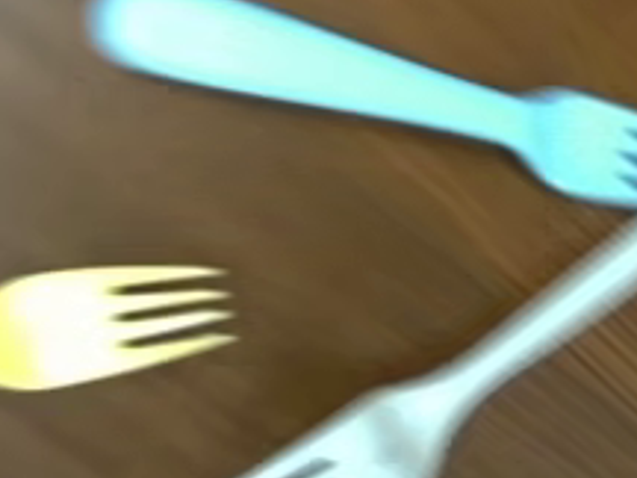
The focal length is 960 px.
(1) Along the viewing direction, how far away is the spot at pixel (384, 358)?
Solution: 9.4 inches
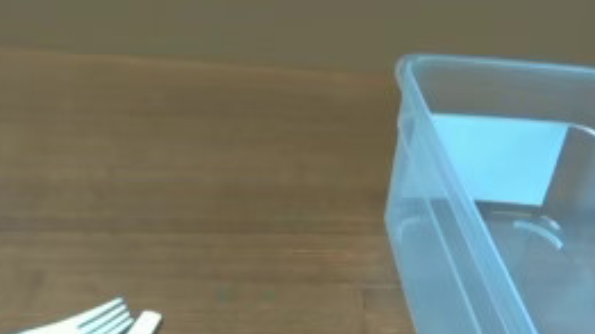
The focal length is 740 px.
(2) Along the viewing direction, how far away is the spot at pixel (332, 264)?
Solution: 15.8 inches
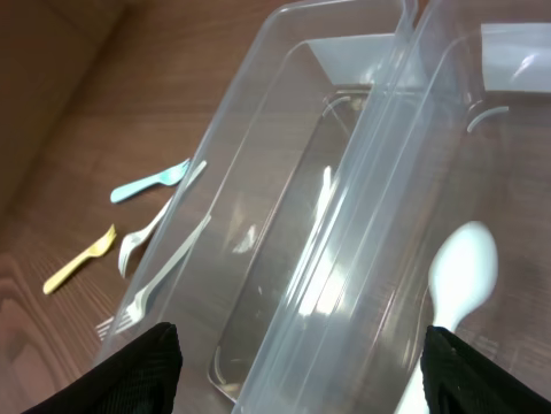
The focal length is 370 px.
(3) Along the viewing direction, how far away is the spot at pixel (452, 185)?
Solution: 10.4 inches
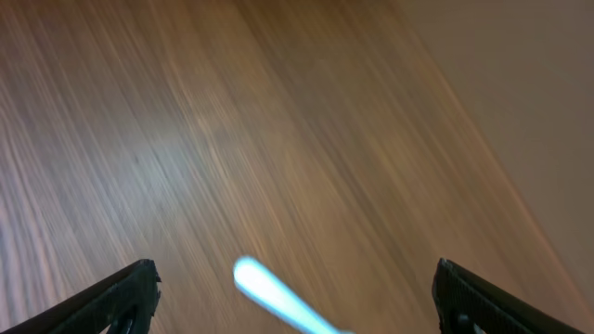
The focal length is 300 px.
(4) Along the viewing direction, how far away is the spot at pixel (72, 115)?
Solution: 9.4 inches
